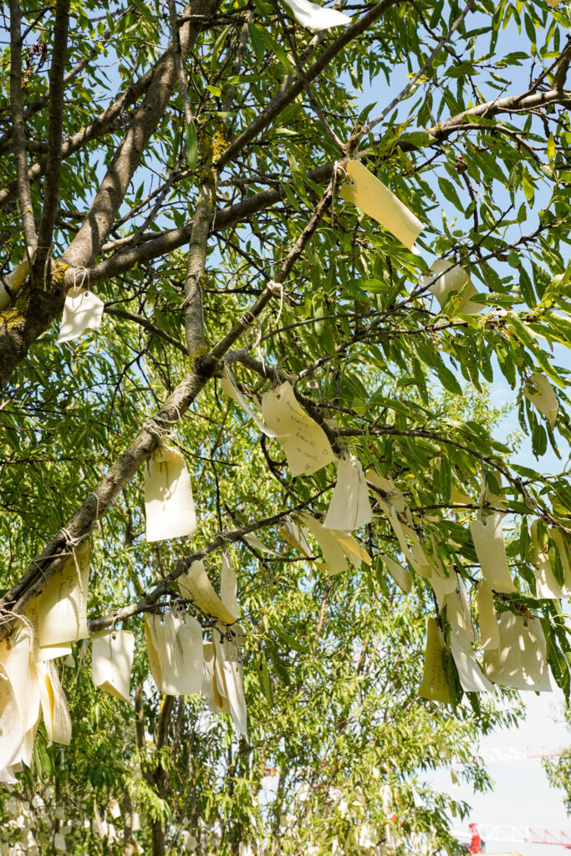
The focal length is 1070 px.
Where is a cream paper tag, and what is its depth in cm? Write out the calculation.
Location: (64, 603)
Opposite edges: (40, 655), (84, 541)
Apparent size = sqrt((84 - 40)^2 + (655 - 541)^2) = 122 px
Real size: about 12.5 cm
Depth = focal length * real size / apparent size = 1070 * 12.5 / 122 = 109.6 cm
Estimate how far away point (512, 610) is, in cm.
125.6
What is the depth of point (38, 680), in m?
1.074
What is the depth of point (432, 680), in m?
1.253
